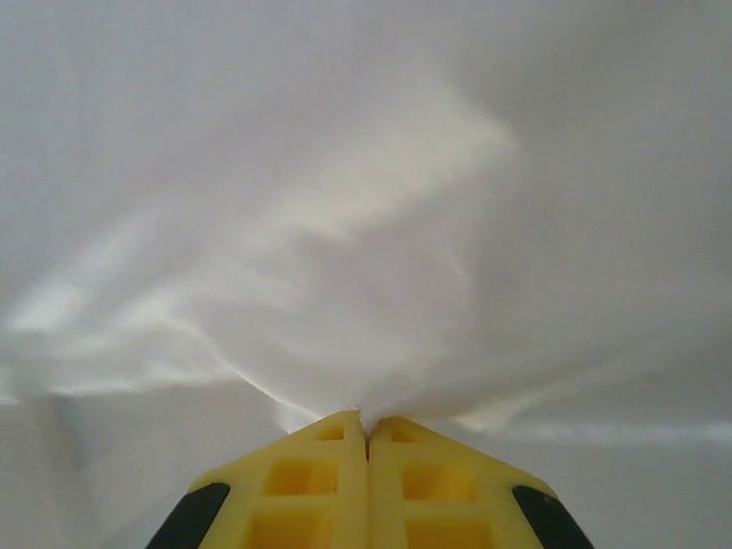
Could you estimate how far the point at (x=33, y=374) is from the camera? Use centimeters. Tell me briefly. About 34.9 centimeters.
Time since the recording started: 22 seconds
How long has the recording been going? It has been going for 22 seconds.
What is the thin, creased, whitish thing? It looks like a sheet of thin white material, perhaps fabric or plastic.
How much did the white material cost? The photo can't show what the white material cost.
Guess how far the point at (x=343, y=229) is from the lens. Use centimeters. Tell me briefly. I'd say 15.8 centimeters.
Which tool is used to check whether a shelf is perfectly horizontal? A spirit level
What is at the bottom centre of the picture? It is a gripper with its two fingers closed together.
